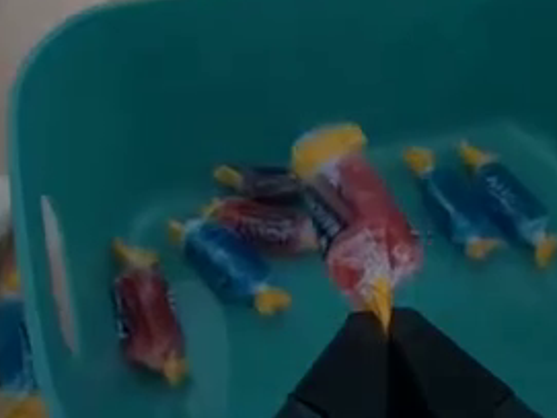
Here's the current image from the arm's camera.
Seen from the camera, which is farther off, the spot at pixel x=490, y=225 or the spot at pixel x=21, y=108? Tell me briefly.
the spot at pixel x=490, y=225
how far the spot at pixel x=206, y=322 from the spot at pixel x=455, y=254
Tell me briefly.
About 9.1 cm, straight-line.
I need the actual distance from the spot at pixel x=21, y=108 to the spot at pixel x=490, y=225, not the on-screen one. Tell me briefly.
~15.8 cm
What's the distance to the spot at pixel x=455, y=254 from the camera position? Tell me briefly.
Close to 23.7 cm.
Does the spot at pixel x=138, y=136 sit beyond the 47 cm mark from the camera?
No.
